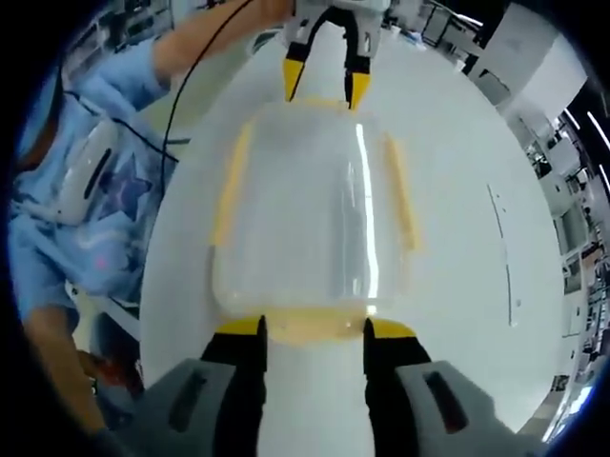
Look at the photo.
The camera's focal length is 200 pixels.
1. Which is the far one, point <355, 311> or point <260, 151>?
point <260, 151>
2. How much distance separates the camera from point <334, 277> (cm)? Digits only.
20.1
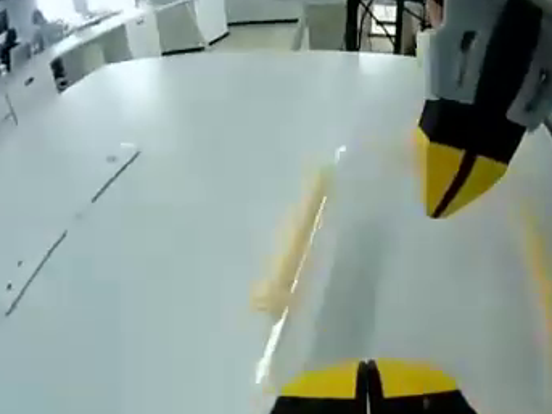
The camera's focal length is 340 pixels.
3. Which is the far one, point <403, 318> or point <517, 94>?
point <403, 318>
4. How much distance separates the camera from point <409, 387> (cm)? Digits only.
7.6
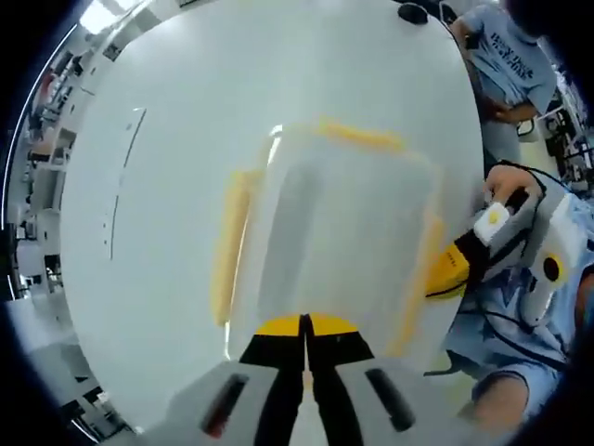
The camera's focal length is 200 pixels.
5. How much distance separates the camera from point <233, 270> (cm)? Digits only.
20.5
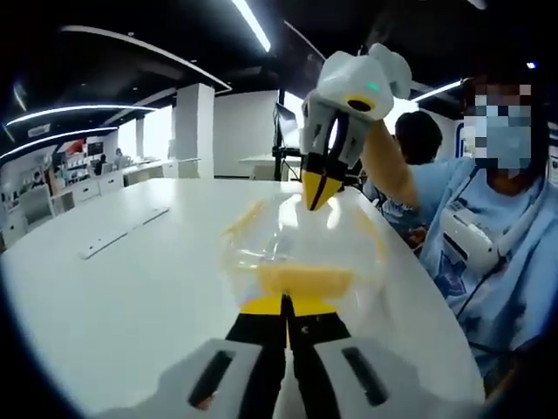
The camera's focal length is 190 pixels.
6. How much distance separates the camera from point <180, 109> (cm)? Digits only.
349.3
